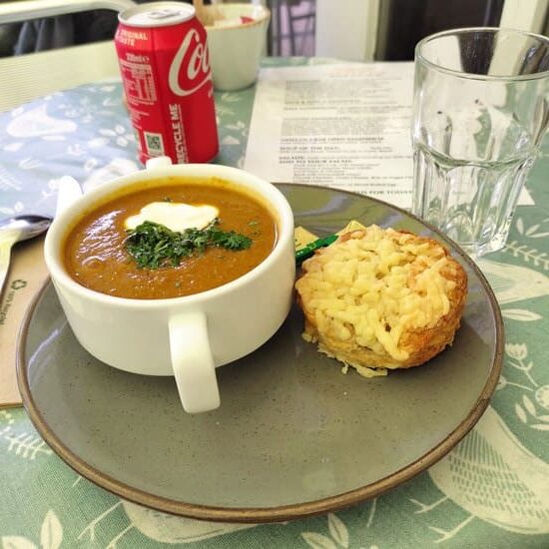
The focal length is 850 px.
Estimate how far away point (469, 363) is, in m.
0.417
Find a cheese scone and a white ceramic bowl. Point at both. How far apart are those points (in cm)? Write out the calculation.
Cheese scone: pixel (381, 298), depth ≈ 42.6 cm
White ceramic bowl: pixel (188, 316), depth ≈ 39.1 cm
Difference in the image plane ≈ 9.3 cm
Depth difference = 42.6 - 39.1 = 3.5 cm
Total distance = √(difference in the image plane² + depth difference²) = √(9.3² + 3.5²) = 9.9 cm
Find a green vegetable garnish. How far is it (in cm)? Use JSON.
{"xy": [178, 244], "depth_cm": 44.4}
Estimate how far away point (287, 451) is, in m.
0.392
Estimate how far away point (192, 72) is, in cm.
59.2
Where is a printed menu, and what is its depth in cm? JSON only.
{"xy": [335, 128], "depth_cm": 70.8}
